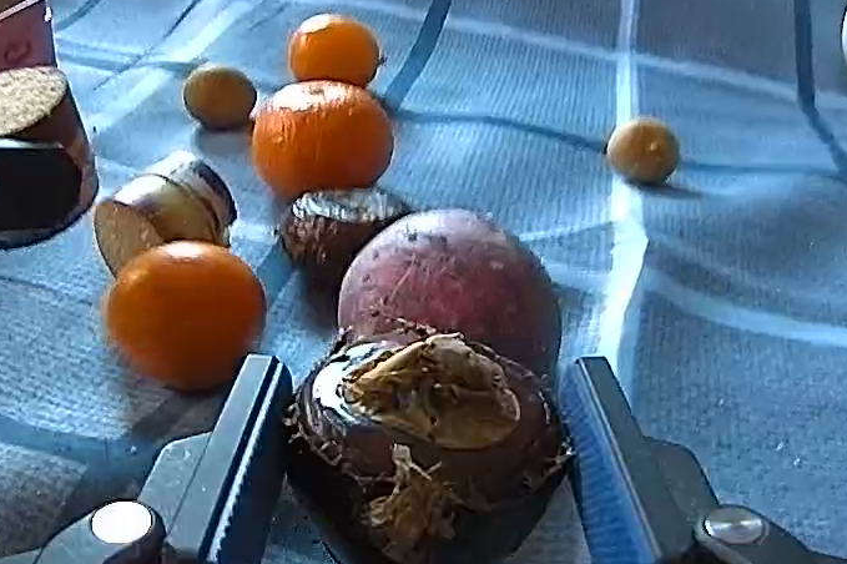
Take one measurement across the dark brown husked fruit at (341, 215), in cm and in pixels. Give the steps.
Actual span ~ 3.2 cm
Opposite edges: (296, 264), (369, 187)
Span in the image = sqrt((369 - 296)**2 + (264 - 187)**2) = 106 px
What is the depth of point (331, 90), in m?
0.26
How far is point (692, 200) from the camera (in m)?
0.27
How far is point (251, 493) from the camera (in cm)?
8.8
